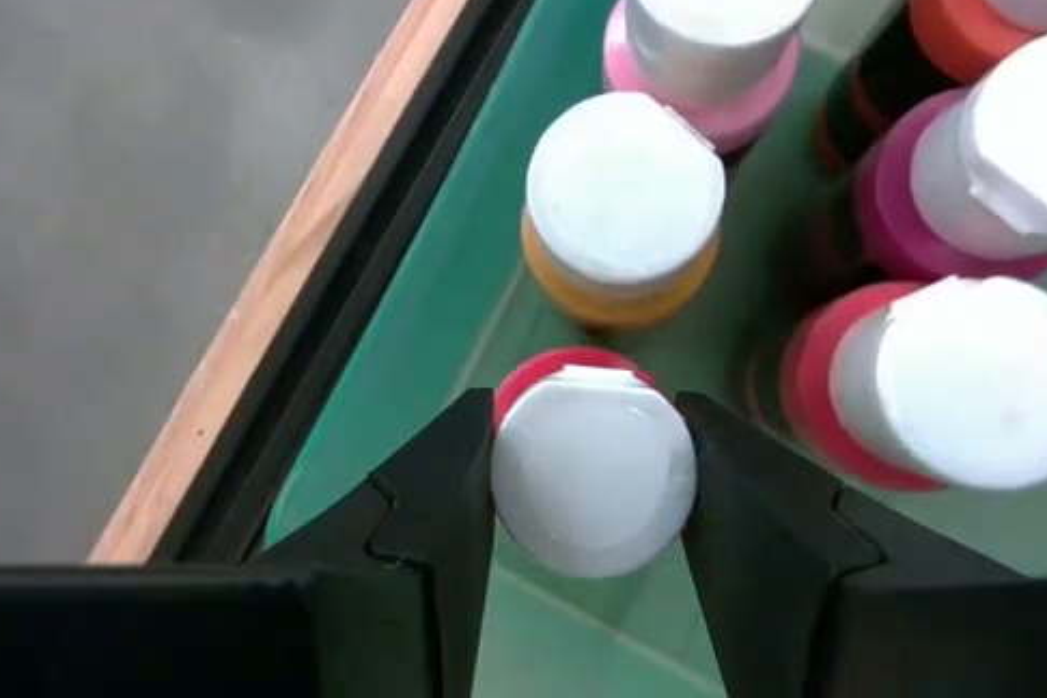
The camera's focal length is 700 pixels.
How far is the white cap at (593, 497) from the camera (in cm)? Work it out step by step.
Real span ≈ 2.7 cm
Endpoints: (593, 369), (593, 576)
Span in pixels = 576 - 369 = 207 px
Distance from the camera = focal length · real span / span in pixels = 700 · 2.7 / 207 = 9.1 cm
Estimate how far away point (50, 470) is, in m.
1.112
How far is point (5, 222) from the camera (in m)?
1.179
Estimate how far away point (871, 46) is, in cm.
15.2
